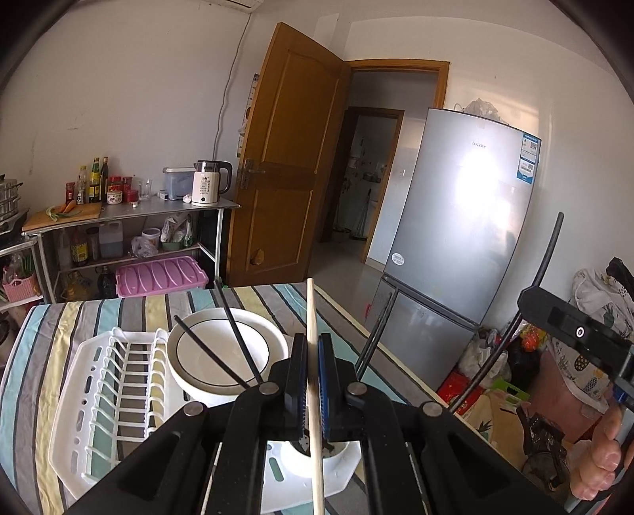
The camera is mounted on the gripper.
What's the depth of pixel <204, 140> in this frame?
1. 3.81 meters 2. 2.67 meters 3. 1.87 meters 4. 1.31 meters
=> 4. 1.31 meters
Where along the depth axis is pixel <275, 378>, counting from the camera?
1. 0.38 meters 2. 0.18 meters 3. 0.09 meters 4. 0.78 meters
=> 3. 0.09 meters
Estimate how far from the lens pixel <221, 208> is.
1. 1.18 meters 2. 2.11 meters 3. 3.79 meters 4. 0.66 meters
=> 1. 1.18 meters
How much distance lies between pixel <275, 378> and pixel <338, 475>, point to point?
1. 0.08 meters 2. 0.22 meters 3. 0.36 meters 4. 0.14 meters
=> 2. 0.22 meters
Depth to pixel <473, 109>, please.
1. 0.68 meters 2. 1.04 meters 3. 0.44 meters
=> 1. 0.68 meters
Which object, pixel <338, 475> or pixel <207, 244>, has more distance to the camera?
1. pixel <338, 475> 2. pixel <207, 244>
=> 2. pixel <207, 244>
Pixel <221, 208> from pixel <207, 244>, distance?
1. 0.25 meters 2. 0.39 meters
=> 2. 0.39 meters
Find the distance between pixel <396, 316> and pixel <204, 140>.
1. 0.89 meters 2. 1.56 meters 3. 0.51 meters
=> 2. 1.56 meters
